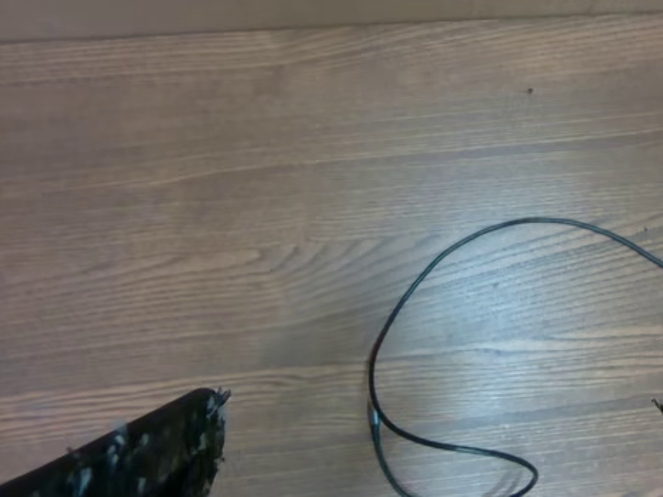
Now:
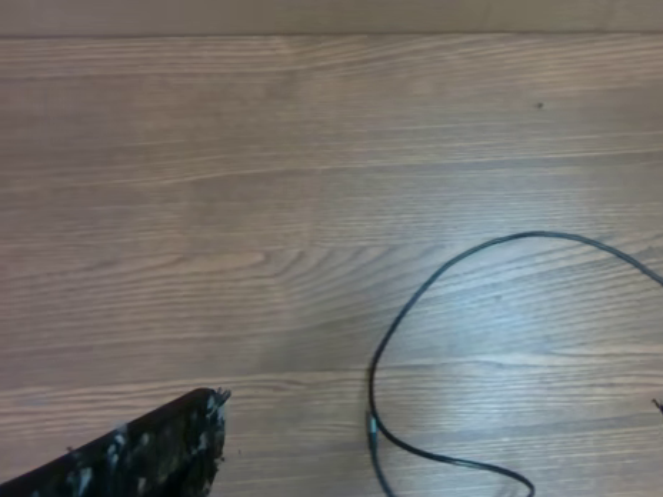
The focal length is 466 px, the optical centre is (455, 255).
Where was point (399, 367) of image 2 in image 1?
[399, 358]
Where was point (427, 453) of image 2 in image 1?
[431, 442]
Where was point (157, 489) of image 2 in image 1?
on the gripper
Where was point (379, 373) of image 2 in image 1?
[379, 365]
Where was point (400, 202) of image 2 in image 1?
[393, 193]
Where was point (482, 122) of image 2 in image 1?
[472, 109]
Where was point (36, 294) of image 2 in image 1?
[33, 300]
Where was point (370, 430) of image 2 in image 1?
[373, 422]
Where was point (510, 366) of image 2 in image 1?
[510, 353]
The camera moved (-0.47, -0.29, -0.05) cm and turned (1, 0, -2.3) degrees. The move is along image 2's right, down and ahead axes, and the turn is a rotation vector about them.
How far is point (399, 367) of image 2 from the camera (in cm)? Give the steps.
In image 1: (399, 358)
Lens distortion: small
Corrected for the turn = (399, 358) rotated by (-1, 0, 2.3) degrees = (395, 364)
Disparity in x = 395 - 399 = -4 px, too small to triangulate
Estimated depth ≈ 46.7 cm
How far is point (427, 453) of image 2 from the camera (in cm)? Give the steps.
In image 1: (431, 442)
Lens distortion: small
Corrected for the turn = (431, 442) rotated by (-1, 0, 2.3) degrees = (423, 450)
Disparity in x = 423 - 427 = -4 px, too small to triangulate
Estimated depth ≈ 45.3 cm
